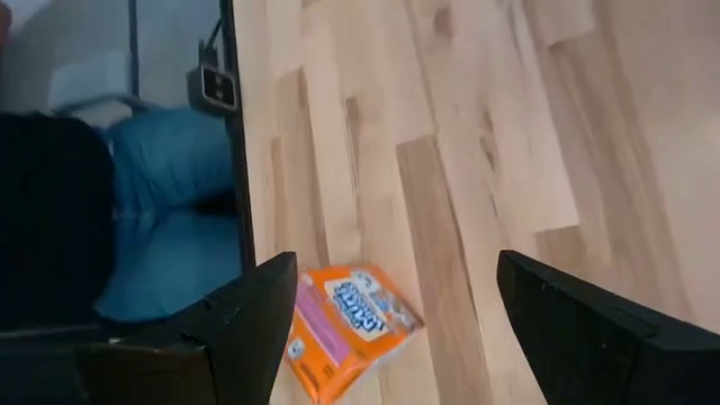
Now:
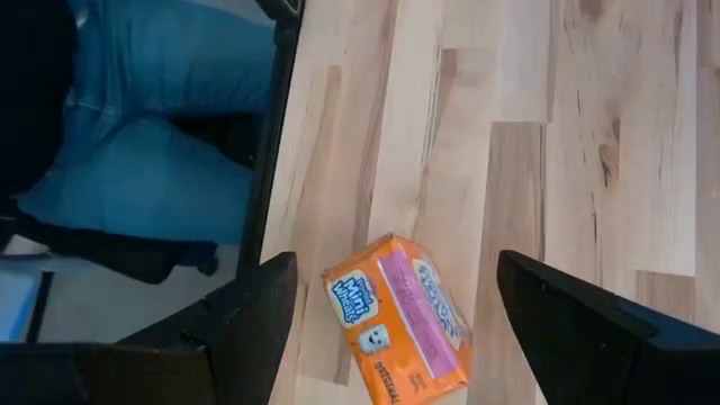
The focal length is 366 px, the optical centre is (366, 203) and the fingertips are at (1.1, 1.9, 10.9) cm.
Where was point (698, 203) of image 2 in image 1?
[565, 163]
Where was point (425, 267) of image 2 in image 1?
[369, 279]
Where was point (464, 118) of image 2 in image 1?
[374, 149]
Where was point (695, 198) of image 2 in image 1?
[562, 159]
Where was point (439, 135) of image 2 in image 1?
[360, 168]
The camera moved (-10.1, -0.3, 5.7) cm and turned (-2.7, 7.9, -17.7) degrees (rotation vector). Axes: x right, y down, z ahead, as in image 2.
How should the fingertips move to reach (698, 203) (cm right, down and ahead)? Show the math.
Same point in image 1: (565, 163)
Lens distortion: small
Corrected for the turn = (565, 163) rotated by (2.7, -7.9, 17.7) degrees = (510, 200)
Shift in x = 510 − 698 = -188 px
Pixels from centre = 510 − 366 = 144 px
Depth = (focal length × move right − pixels from centre × move ahead) / shift = (366 × (-10.1) − 144 × 5.7) / (-188) = (-3696.6 − 820.8) / (-188) = -4517.4 / (-188) = 24.0 cm
Right of the camera ≈ 22.1 cm
Down from the camera ≈ 0.0 cm
From the fingertips = (right, down, depth) − fingertips = (22.1, 0.0, 24.0) − (1.1, 1.9, 10.9) = (21.0, -1.9, 13.1) cm
Is that point where the fingertips would close? no
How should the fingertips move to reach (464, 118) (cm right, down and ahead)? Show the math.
Same point in image 1: (374, 149)
Lens distortion: small
Corrected for the turn = (374, 149) rotated by (2.7, -7.9, 17.7) degrees = (343, 129)
Shift in x = 343 − 464 = -121 px
Pixels from centre = 343 − 366 = -23 px
Depth = (focal length × move right − pixels from centre × move ahead) / shift = (366 × (-10.1) − (-23) × 5.7) / (-121) = (-3696.6 − (-131.1)) / (-121) = -3565.5 / (-121) = 29.5 cm
Right of the camera = (x − centre x) × depth / focal length = (464 − 366) × 29.5 / 366 = 7.9 cm
Down from the camera = (y − centre y) × depth / focal length = (118 − 203) × 29.5 / 366 = -6.9 cm
From the fingertips = (right, down, depth) − fingertips = (7.9, -6.9, 29.5) − (1.1, 1.9, 10.9) = (6.8, -8.8, 18.6) cm
Is that point where the fingertips would close? no
